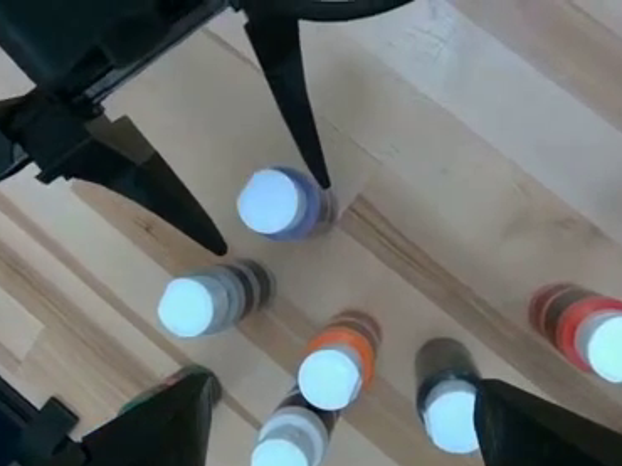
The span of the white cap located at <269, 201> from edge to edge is 27 mm.
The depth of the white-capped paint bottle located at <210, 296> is 240 mm.
